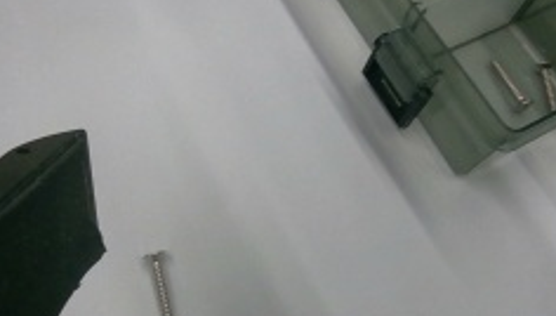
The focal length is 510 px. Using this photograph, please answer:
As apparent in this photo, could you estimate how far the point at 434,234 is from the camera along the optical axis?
6.94 inches

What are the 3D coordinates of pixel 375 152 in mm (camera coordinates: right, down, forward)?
(36, -2, 186)

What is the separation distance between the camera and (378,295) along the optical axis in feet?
0.55

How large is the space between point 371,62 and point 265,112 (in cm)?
4.3

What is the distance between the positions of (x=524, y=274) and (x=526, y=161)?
42mm

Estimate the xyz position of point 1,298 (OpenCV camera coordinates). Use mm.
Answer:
(-35, 18, 67)

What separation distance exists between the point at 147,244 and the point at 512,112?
143 mm

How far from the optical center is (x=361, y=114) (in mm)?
191

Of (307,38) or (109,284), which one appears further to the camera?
(307,38)

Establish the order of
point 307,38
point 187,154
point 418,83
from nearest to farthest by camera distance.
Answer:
point 418,83 < point 187,154 < point 307,38

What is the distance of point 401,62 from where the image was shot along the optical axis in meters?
0.17

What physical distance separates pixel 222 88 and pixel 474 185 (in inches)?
3.89

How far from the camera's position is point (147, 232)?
17.2 centimetres

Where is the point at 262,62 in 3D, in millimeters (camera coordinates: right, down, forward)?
(-6, -37, 197)

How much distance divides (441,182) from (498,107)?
0.134ft

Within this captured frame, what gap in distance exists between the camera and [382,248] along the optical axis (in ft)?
0.57

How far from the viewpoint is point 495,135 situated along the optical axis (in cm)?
14.8

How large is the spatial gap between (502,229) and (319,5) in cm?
11.2

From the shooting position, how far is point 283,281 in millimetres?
168

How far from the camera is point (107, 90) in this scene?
19.0 cm

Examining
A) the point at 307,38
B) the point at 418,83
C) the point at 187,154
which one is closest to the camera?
the point at 418,83

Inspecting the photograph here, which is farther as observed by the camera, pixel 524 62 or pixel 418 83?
pixel 524 62

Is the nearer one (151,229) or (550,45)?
(151,229)
